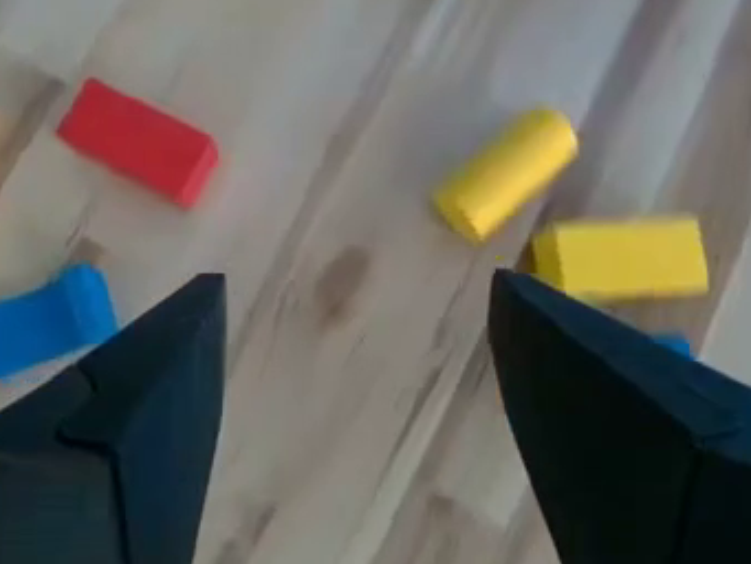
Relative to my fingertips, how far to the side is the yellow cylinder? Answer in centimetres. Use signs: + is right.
7.9
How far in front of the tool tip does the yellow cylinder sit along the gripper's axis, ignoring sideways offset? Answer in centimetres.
18.9
